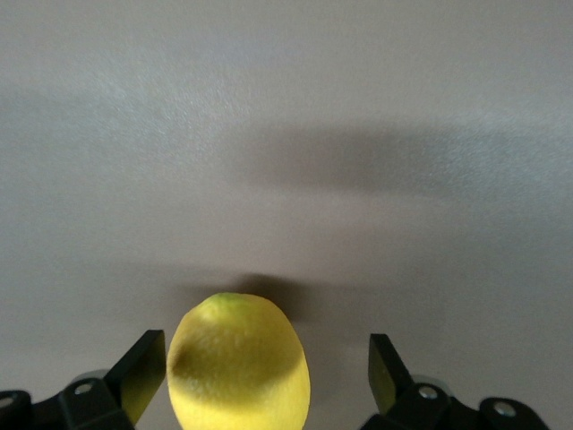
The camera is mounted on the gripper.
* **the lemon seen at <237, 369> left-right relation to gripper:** Left.
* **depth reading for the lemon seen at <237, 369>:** 13.7 cm.
